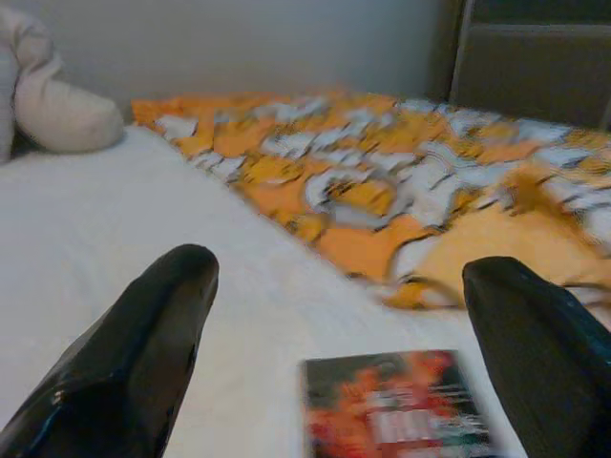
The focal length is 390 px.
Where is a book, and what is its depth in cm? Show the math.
Location: (396, 411)
Edges: (304, 403), (474, 403)
Size in the image = 474 - 304 = 170 px
Real size ≈ 13.6 cm
Depth = focal length × real size / size in the image = 390 × 13.6 / 170 = 31.2 cm
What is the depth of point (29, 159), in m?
0.80
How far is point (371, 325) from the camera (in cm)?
39.0
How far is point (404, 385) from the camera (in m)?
0.32
